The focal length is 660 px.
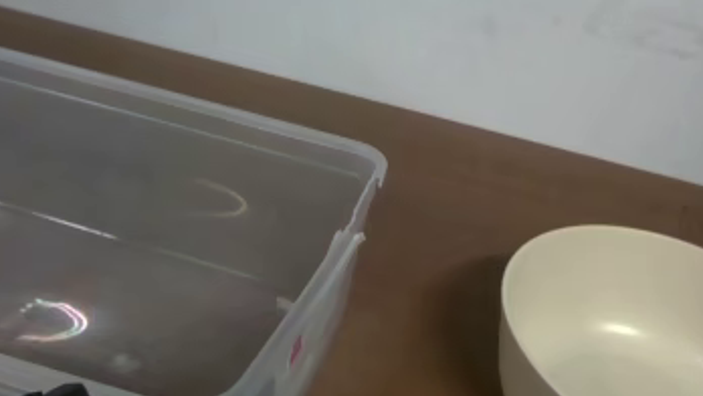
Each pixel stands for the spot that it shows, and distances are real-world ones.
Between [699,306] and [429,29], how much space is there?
348mm

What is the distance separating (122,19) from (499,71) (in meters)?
0.393

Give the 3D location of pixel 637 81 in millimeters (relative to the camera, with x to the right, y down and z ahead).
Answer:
(254, -103, 556)

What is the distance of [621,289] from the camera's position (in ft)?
1.210

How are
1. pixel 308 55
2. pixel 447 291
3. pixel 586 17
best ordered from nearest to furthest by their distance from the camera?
pixel 447 291, pixel 586 17, pixel 308 55

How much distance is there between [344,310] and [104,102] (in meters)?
0.172

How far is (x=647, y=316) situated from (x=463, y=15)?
0.322m

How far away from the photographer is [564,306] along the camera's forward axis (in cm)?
36.4

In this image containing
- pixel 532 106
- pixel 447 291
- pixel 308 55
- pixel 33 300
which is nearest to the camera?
pixel 33 300

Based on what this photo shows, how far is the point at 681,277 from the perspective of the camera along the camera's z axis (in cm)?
35.7

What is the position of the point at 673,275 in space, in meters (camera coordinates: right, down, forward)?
(0.184, 0.045, 0.358)

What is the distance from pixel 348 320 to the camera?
1.232 feet

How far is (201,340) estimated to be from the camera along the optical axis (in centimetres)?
34.7

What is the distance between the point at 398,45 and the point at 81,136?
32.6cm

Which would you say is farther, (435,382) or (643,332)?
(643,332)

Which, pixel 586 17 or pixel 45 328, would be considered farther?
pixel 586 17

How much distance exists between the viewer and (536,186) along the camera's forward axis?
1.765 ft

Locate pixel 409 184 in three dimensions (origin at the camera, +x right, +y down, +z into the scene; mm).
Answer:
(47, -10, 515)

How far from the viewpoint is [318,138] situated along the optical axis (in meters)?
0.334

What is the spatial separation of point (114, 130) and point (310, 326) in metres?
0.184

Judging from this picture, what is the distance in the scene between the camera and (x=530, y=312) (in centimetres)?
34.3

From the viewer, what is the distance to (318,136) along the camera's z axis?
0.335 meters

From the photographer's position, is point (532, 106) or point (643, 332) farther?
point (532, 106)
